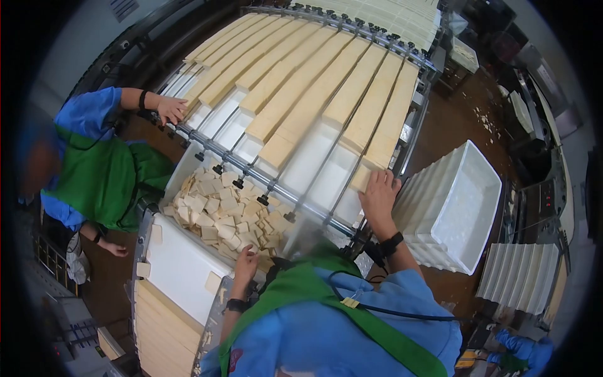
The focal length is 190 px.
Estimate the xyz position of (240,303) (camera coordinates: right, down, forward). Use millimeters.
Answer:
(-185, 297, 449)

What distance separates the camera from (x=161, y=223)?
596 mm

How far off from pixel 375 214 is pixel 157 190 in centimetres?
94.0

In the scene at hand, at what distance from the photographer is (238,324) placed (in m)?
0.26

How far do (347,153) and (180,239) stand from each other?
670 mm

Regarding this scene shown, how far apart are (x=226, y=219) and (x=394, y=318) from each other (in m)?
0.77

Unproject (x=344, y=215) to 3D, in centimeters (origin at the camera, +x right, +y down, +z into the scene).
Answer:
(10.8, 6.2, 56.4)

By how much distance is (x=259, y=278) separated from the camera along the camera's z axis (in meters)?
0.72

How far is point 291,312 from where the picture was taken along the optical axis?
0.831 feet

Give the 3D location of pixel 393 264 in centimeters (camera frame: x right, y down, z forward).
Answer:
(20.1, 16.4, 40.7)

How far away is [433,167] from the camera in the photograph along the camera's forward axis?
118.8cm

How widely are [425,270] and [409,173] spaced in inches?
44.59

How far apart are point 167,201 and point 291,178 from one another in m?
0.65

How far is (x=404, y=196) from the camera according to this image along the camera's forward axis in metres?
1.40

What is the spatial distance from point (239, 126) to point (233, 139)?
56mm

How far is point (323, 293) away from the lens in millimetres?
279

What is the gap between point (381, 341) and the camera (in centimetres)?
16.2

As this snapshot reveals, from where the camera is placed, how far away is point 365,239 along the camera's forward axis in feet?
1.68
